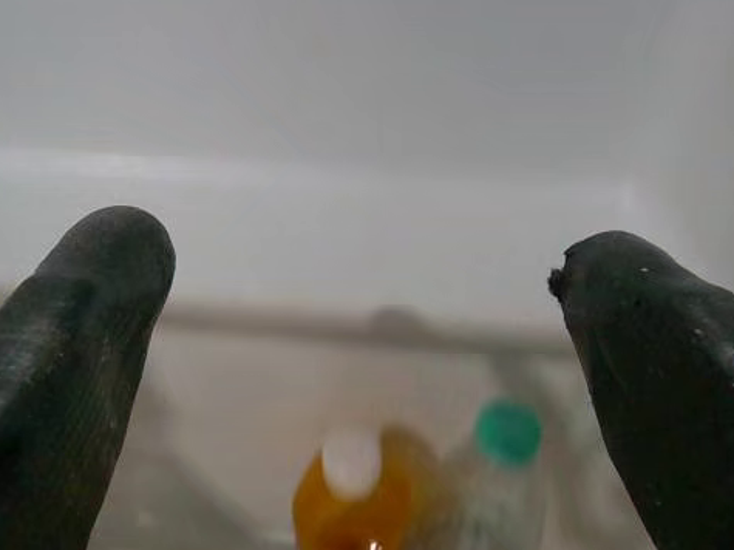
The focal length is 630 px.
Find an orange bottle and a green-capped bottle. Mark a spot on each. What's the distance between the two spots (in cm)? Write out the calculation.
Orange bottle: pixel (351, 509), depth: about 30.2 cm
Green-capped bottle: pixel (490, 499), depth: about 29.5 cm
Difference across the image: about 6.6 cm
Depth difference = 30.2 - 29.5 = 0.7 cm
Straight-line distance = sqrt(difference across the image^2 + depth difference^2) = sqrt(6.6^2 + 0.7^2) = 6.6 cm
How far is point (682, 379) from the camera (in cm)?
7.0
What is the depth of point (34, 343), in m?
0.063
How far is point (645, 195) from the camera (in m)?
0.197
